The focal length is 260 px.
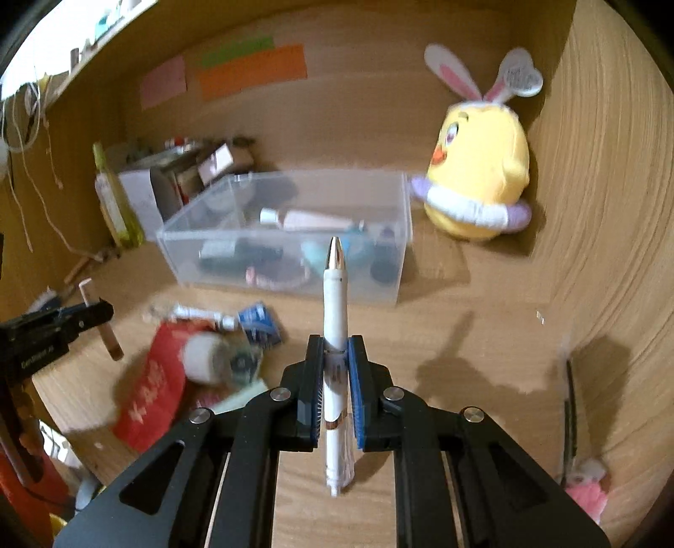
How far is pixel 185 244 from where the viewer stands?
236mm

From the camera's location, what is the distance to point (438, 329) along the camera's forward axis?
209 mm

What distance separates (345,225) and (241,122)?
10.95 inches

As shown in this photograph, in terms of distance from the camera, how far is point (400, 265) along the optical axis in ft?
0.666

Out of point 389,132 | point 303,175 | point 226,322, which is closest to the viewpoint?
point 226,322

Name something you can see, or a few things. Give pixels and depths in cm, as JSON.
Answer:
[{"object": "yellow bunny plush", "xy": [480, 168], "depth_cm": 22.0}, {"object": "white tape roll", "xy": [202, 356], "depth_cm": 16.5}, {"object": "blue packet", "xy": [256, 322], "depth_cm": 22.5}]

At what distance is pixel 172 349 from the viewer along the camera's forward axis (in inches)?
7.19

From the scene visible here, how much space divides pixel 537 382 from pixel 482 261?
162mm

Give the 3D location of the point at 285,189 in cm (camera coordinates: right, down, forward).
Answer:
(-6.6, -12.6, 34.5)

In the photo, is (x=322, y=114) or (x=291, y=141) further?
(x=291, y=141)

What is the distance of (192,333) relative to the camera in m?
0.192

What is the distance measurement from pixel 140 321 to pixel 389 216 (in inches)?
13.66

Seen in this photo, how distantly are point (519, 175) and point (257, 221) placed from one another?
0.356m

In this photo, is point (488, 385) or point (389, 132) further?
point (389, 132)

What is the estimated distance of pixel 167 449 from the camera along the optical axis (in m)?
0.047

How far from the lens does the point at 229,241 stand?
0.222 metres

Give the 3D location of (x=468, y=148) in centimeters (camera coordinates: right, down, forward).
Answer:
(14.5, -13.9, 22.3)

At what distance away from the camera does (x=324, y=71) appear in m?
0.305
